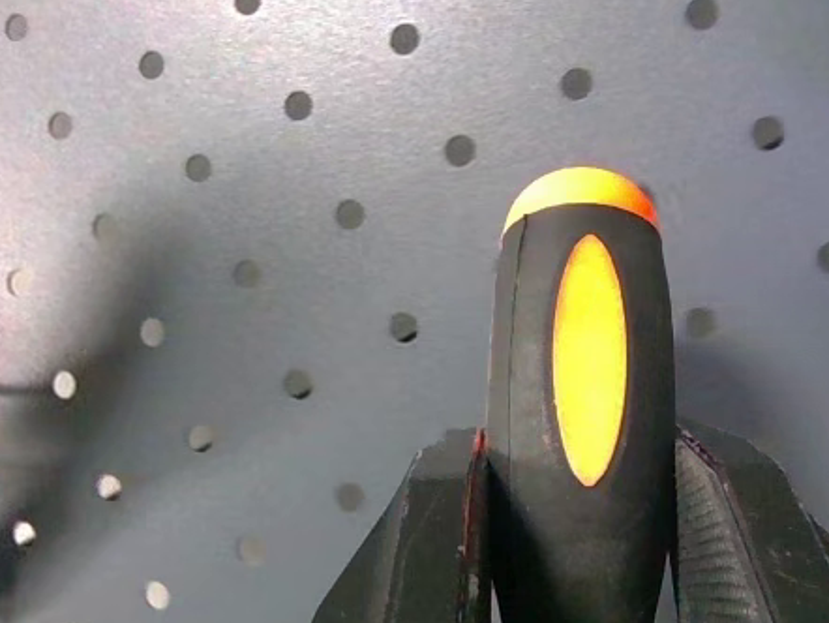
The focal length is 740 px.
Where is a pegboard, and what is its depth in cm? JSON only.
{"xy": [216, 164], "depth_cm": 16.4}
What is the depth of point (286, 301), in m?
0.161
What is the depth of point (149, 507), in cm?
17.3
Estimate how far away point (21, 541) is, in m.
0.184
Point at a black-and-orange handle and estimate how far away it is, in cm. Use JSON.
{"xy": [578, 425], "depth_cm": 8.5}
